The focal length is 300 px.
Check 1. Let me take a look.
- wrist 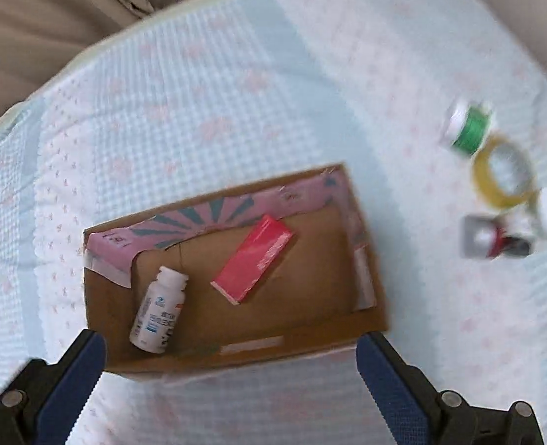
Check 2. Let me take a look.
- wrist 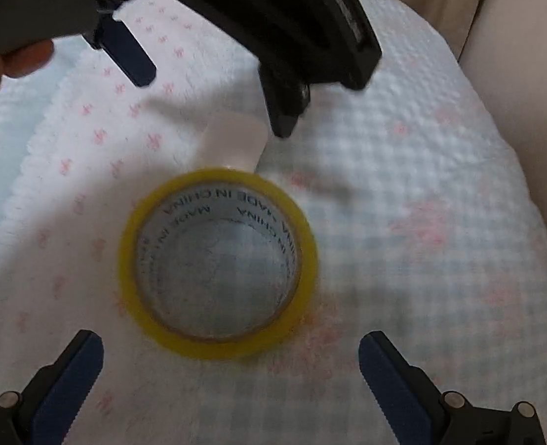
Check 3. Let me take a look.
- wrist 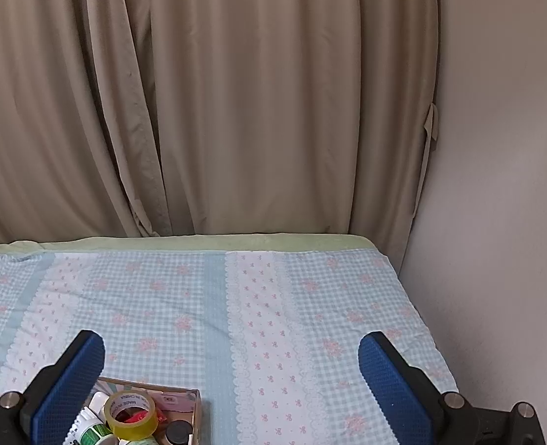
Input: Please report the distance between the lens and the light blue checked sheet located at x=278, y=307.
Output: Approximately 74.2 centimeters.
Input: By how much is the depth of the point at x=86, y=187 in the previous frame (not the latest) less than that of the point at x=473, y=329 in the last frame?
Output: 48.1 centimeters.
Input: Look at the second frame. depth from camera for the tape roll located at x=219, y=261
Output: Approximately 17.1 centimeters.
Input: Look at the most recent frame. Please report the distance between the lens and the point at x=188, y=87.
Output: Approximately 81.0 centimeters.
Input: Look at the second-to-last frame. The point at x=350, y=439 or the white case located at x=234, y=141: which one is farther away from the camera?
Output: The white case located at x=234, y=141.
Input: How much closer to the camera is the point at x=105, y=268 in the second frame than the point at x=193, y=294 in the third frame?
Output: 59.6 centimeters.
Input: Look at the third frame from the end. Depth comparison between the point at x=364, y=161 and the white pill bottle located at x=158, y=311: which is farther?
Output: The point at x=364, y=161.
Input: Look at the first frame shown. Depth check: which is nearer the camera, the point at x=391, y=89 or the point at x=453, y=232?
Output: The point at x=453, y=232.
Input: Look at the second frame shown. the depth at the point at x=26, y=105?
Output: Approximately 22.1 centimeters.
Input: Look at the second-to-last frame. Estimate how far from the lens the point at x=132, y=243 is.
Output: Approximately 13.1 centimeters.
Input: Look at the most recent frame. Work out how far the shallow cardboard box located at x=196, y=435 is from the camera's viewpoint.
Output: Approximately 38.4 centimeters.
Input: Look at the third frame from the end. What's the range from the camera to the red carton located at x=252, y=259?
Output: Approximately 33.7 centimeters.
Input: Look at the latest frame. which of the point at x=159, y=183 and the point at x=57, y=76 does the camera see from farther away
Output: The point at x=159, y=183.
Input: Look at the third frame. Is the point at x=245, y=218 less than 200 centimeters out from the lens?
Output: Yes.
